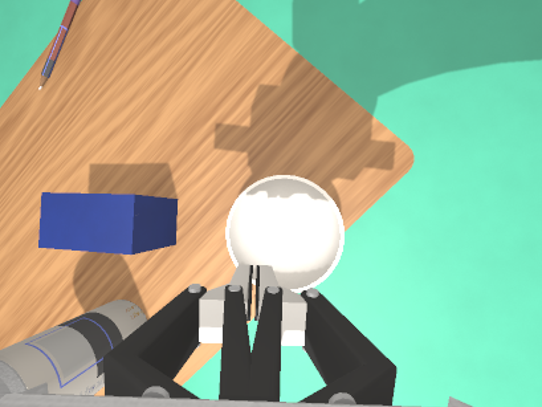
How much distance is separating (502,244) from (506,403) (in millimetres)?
126

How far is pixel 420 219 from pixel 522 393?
15.4 centimetres

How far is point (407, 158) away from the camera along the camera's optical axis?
0.230 meters

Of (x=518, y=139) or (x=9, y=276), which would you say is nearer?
(x=518, y=139)

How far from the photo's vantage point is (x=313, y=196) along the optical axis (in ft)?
0.729

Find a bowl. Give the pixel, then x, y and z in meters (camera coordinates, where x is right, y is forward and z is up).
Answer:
(286, 231), at (0.014, 0.241, -0.026)

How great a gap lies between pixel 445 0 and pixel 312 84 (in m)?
0.131

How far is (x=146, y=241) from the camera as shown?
0.215 metres

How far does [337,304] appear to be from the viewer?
236mm

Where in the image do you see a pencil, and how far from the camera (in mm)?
[60,37], 289 mm

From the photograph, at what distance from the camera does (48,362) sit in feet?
0.546

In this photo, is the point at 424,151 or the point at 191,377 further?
the point at 191,377

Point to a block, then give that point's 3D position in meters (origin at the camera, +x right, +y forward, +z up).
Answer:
(106,222), at (-0.135, 0.202, -0.015)

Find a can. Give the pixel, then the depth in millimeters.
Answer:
(52, 358), 170 millimeters

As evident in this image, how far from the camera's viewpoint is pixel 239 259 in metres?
0.220

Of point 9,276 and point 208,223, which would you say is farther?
point 9,276

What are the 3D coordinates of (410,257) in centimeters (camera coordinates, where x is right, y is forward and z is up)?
(12.0, 22.8, -4.7)

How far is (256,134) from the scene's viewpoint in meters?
0.253

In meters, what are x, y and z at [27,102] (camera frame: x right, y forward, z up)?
(-0.303, 0.302, 0.125)

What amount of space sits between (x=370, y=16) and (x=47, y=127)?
376mm

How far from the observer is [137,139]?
0.901 feet
